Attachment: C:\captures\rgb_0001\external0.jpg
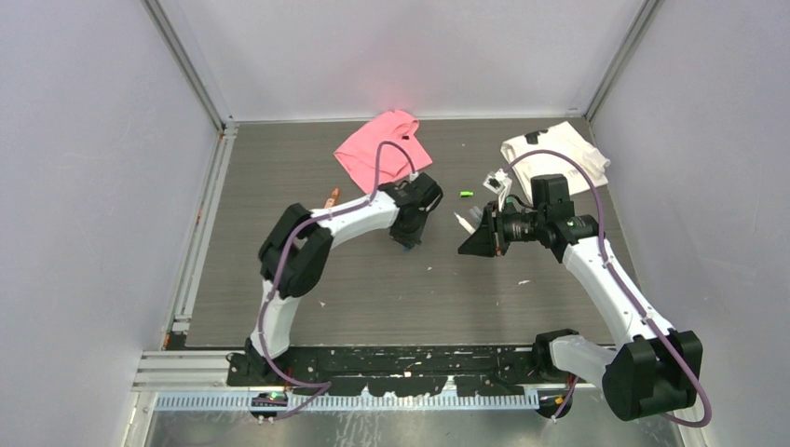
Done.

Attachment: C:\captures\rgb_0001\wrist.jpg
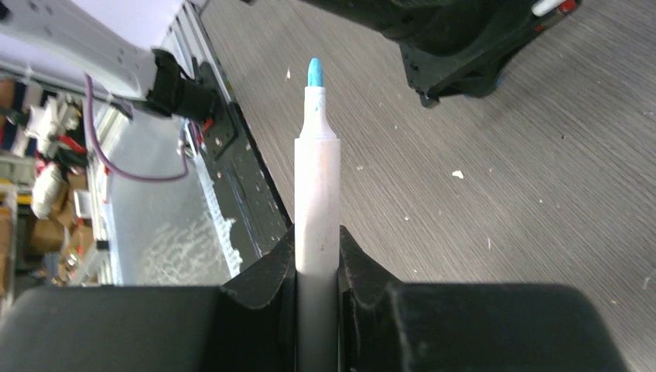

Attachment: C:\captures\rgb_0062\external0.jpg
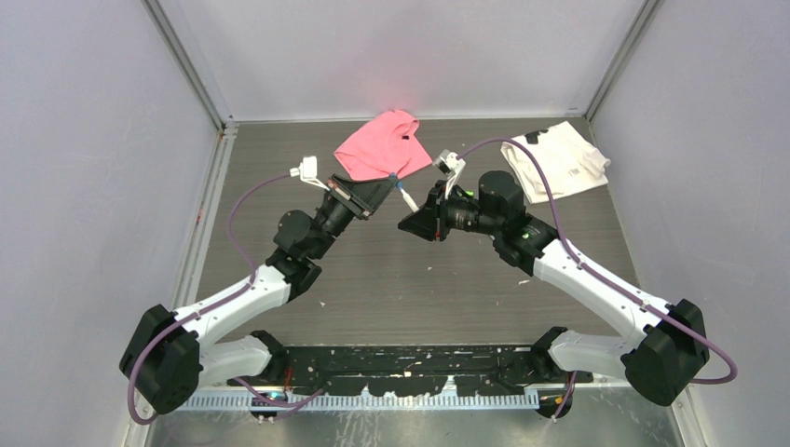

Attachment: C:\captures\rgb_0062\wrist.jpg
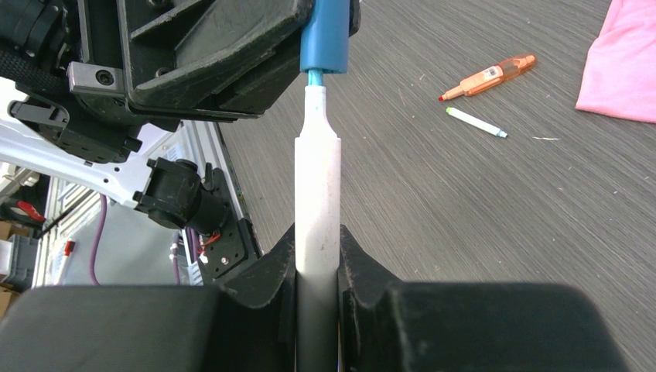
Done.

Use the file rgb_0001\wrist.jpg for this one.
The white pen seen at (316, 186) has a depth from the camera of 9.0 cm.
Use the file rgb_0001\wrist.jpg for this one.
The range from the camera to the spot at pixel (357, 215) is 36.0 cm.
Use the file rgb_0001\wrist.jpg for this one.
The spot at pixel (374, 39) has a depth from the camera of 38.0 cm.
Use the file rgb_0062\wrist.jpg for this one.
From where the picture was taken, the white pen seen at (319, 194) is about 9.0 cm away.
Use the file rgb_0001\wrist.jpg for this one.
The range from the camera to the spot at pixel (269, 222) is 44.5 cm.
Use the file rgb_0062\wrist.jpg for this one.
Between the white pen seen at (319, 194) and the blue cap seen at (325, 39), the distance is 3.9 cm.
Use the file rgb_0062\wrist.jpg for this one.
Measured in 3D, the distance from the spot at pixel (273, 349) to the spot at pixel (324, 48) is 6.8 cm.
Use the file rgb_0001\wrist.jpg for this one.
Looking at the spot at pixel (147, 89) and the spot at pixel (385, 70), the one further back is the spot at pixel (147, 89).
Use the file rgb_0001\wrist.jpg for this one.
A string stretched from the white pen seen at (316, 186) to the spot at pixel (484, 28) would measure 16.2 cm.
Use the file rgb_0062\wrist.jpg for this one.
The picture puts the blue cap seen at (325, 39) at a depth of 8.2 cm.
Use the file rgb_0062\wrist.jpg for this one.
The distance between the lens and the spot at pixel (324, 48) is 8.2 cm.
